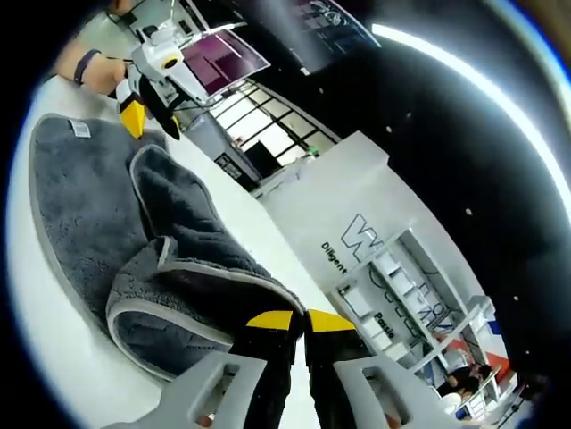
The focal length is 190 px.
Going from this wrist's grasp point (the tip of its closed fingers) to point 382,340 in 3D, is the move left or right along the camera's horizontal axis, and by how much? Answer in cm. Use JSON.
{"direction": "right", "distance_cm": 106.1}

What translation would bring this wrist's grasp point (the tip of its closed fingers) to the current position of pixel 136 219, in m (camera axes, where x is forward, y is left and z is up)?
(0.026, 0.190, 0.060)

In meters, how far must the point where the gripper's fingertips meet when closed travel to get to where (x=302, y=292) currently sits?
0.52

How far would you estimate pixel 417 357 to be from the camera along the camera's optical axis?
1.84 m

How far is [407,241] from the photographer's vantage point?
221.4 centimetres

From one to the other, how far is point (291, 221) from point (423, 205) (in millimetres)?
2144

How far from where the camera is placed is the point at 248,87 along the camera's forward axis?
4.72 metres

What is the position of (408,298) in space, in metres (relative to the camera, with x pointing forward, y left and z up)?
(1.892, -1.355, -0.917)

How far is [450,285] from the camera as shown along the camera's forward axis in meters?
1.66

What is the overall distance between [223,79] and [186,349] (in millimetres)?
667

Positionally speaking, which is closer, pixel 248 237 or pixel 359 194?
pixel 248 237

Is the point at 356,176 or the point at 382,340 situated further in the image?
the point at 356,176

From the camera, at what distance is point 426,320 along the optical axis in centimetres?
204.6

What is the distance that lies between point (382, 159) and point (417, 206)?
0.94 m

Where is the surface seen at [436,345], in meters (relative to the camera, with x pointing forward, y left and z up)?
(1.419, -1.656, -1.442)

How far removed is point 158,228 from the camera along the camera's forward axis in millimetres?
175

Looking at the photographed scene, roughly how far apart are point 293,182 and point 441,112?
2380 mm

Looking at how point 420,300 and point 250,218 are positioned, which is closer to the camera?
point 250,218

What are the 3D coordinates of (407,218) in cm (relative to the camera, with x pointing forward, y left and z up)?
(255.6, -168.9, 8.1)

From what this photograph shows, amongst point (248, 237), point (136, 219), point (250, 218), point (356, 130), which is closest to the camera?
point (136, 219)

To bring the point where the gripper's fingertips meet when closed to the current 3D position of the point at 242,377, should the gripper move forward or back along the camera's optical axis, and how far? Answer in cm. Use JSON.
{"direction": "back", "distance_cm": 7.9}

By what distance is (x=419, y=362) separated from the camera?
139.9 cm

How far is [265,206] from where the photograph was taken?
9.625ft

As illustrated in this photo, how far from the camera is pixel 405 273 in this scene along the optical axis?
1.99m

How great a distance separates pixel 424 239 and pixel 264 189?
99.83 inches

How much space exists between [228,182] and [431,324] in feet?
10.16

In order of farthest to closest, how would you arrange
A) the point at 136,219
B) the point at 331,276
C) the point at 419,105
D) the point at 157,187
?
the point at 331,276 > the point at 419,105 > the point at 157,187 > the point at 136,219
